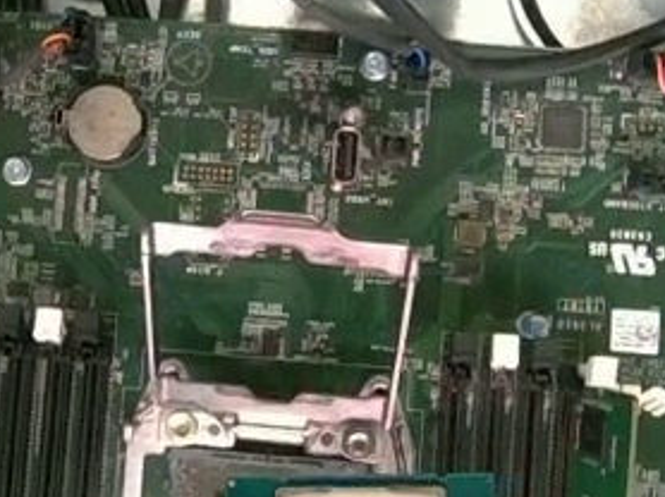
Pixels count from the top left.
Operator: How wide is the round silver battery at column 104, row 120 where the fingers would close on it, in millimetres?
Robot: 23 mm, roughly.
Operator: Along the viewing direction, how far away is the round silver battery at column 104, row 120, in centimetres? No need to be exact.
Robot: The round silver battery at column 104, row 120 sits about 25 cm away.
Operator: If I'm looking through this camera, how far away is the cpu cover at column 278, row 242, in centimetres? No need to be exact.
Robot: Roughly 25 cm.
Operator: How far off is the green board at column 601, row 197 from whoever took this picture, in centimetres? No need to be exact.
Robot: Estimated at 25 cm.
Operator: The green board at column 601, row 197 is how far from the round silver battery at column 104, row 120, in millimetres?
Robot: They're about 134 mm apart.
